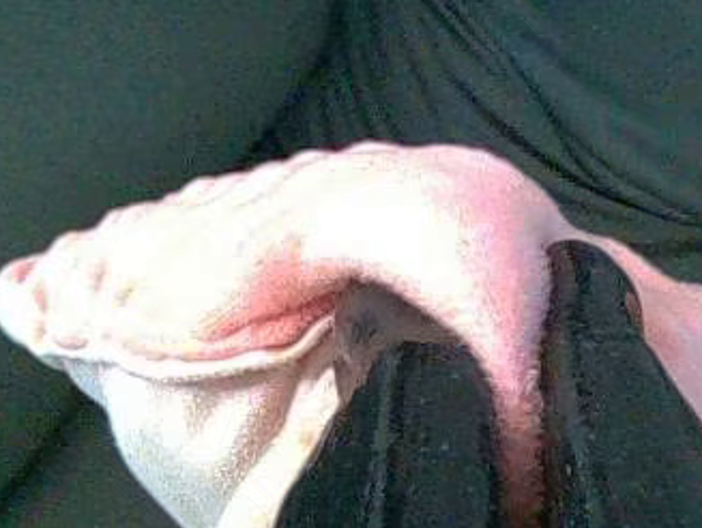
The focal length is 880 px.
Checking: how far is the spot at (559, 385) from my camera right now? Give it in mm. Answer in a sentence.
The depth is 72 millimeters.
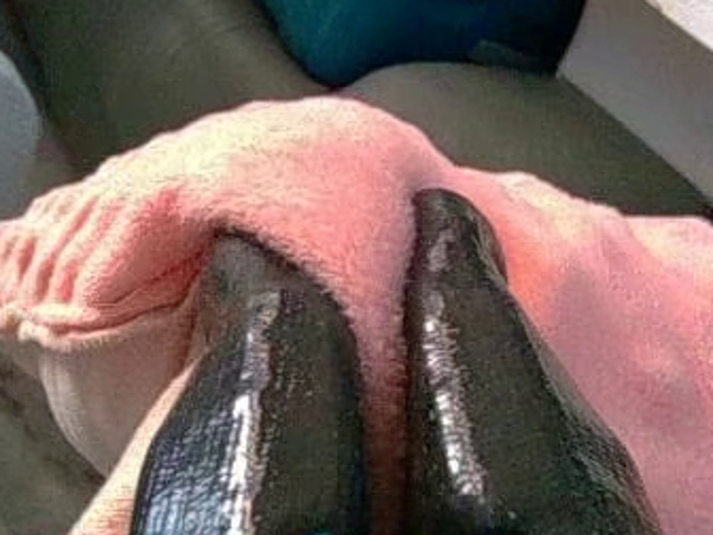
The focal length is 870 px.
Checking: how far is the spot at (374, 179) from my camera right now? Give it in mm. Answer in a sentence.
The depth is 92 millimeters.
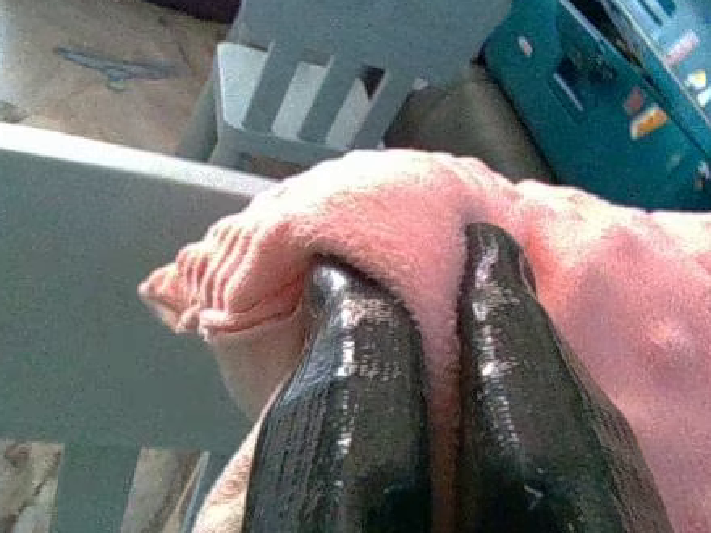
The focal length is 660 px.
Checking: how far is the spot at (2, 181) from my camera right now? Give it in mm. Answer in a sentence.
The depth is 318 millimeters.
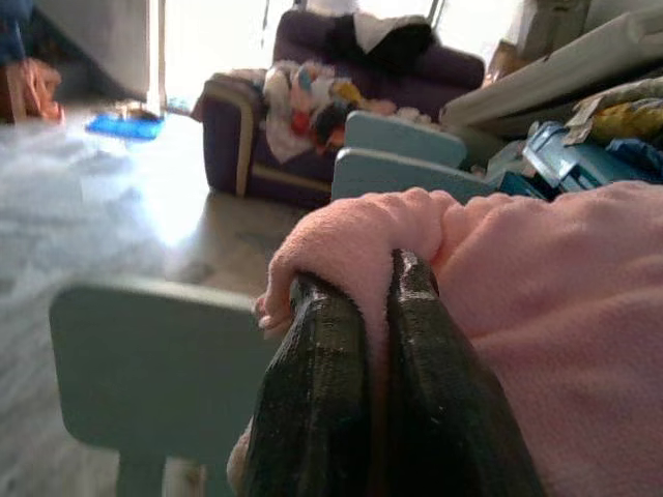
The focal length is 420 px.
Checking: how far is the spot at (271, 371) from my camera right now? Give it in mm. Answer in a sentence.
The depth is 66 millimeters.
